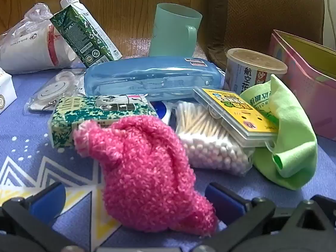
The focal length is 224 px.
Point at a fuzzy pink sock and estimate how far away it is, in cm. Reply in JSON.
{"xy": [148, 167], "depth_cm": 10.2}
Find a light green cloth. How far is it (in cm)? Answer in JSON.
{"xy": [286, 134], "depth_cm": 13.5}
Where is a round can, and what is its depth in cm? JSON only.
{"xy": [253, 68], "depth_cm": 23.0}
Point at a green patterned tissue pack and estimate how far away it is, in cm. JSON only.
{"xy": [97, 113], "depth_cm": 15.3}
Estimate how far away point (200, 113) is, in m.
0.188
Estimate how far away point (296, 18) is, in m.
0.378
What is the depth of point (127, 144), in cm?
10.7
